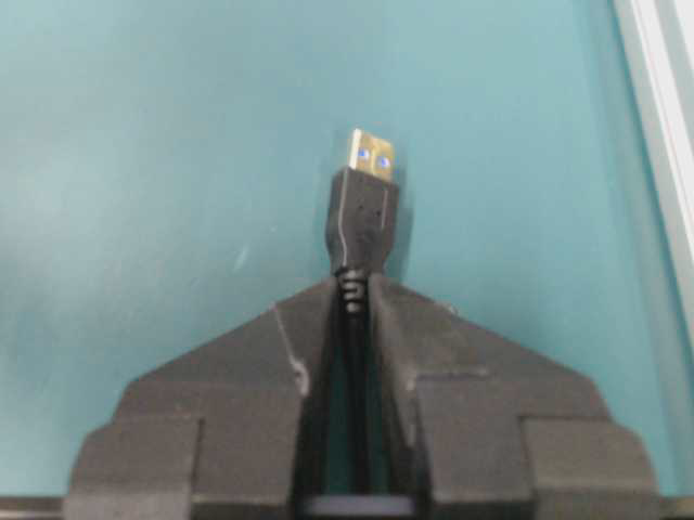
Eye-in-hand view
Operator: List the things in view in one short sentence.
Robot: A black cable with a USB plug, two dark gripper fingers, a teal surface and a pale strip along the right side are in view.
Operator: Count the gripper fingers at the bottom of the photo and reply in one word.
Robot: Two
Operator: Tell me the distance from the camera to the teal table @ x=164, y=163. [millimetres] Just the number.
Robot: 174
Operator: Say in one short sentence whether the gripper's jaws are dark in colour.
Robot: Yes, the gripper's jaws are dark.
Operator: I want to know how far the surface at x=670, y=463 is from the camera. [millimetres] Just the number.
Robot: 156
